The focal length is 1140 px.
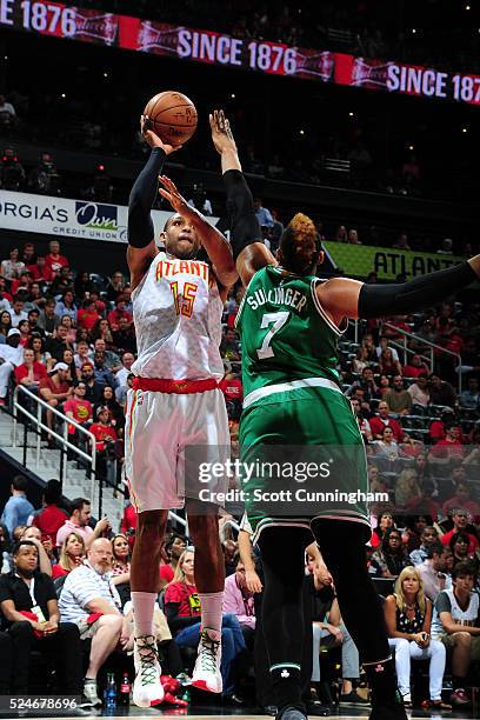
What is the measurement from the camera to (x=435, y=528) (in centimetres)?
1334

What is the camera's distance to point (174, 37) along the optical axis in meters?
25.0

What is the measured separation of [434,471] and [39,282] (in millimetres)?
6862

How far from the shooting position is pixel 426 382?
772 inches

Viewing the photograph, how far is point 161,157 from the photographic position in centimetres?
590

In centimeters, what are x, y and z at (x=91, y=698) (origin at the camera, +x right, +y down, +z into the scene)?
(-117, 265, 894)

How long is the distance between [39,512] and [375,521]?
12.2 feet

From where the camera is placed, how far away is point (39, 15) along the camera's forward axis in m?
23.2

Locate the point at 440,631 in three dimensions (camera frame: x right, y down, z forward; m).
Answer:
(1.97, 2.67, 11.20)

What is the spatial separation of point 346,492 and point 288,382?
531 millimetres

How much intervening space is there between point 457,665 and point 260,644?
10.5 feet

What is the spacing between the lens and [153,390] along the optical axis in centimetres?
596

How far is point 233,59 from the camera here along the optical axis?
25.4 metres

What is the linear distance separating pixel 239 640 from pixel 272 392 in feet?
17.6

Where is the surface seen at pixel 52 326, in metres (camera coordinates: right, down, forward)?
(-2.72, -0.49, 16.52)

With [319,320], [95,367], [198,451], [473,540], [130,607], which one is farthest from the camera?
[95,367]

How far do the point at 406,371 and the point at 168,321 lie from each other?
14.7 m

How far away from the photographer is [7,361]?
1482 centimetres

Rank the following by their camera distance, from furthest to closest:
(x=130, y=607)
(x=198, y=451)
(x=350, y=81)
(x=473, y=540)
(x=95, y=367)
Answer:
(x=350, y=81), (x=95, y=367), (x=473, y=540), (x=130, y=607), (x=198, y=451)

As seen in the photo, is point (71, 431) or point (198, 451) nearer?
point (198, 451)

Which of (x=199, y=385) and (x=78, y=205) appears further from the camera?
(x=78, y=205)

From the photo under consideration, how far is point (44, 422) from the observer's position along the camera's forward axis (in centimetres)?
1501

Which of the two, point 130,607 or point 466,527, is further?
point 466,527
